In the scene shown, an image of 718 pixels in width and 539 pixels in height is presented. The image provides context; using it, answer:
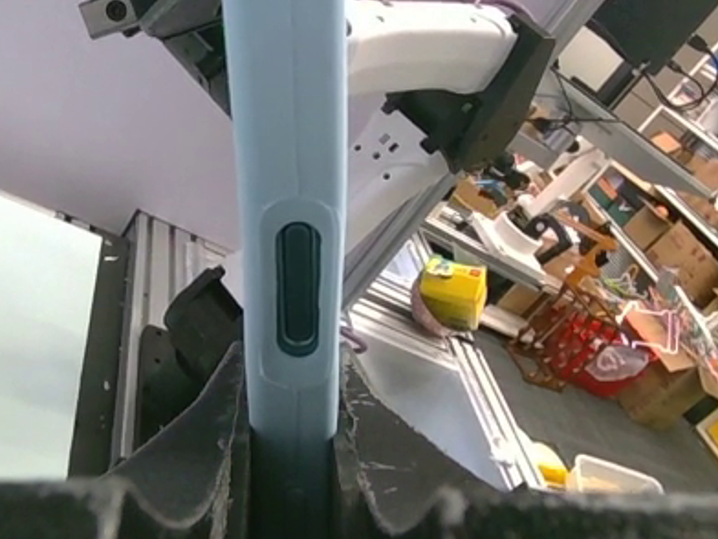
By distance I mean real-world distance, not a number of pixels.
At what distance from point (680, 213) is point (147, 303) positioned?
13.843 ft

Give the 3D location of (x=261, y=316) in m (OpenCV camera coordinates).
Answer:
(-0.012, 0.006, 0.089)

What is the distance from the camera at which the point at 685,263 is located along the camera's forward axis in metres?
4.201

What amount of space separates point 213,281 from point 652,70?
0.682 m

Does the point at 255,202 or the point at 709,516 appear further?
the point at 255,202

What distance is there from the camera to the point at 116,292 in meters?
0.734

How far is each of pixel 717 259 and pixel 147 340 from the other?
163.03 inches

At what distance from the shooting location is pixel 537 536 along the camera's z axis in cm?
3.3

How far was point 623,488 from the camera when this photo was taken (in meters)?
2.427

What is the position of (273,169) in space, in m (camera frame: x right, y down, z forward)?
(-0.010, -0.011, 0.079)

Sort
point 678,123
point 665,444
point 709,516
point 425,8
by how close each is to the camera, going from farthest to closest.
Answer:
point 678,123 > point 665,444 > point 425,8 > point 709,516

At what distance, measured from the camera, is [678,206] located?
171.69 inches

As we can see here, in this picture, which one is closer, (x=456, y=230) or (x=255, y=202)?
(x=255, y=202)

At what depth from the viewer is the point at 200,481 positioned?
78 millimetres

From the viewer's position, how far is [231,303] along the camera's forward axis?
562 mm

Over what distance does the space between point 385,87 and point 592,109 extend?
26.74 inches

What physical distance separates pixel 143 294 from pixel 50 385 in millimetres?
186

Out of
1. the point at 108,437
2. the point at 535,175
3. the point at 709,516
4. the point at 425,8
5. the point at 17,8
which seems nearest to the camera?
the point at 709,516

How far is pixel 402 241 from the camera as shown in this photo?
37.35 inches

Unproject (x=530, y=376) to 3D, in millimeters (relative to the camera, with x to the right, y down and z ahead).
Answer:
(789, 497, 3393)

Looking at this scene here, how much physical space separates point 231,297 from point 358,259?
41.7cm

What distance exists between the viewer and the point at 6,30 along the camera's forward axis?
0.703 meters
